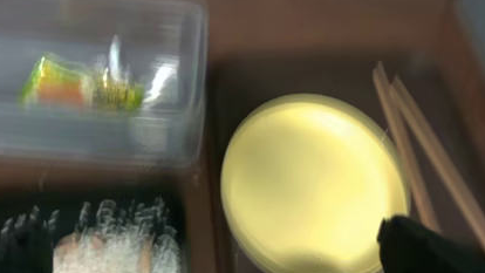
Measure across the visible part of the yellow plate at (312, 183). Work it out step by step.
Real size ≈ 18.5 cm
Edges: (221, 189), (407, 189)
Size in pixels = 407 − 221 = 186 px
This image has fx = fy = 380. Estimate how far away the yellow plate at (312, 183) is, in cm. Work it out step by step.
Distance = focal length × real size ÷ size in pixels = 380 × 18.5 ÷ 186 = 37.8 cm
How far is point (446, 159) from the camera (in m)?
0.42
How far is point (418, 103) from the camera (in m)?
0.45
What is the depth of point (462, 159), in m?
0.42
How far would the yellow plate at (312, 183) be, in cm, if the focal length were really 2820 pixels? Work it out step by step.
Distance = focal length × real size ÷ size in pixels = 2820 × 18.5 ÷ 186 = 280.5 cm
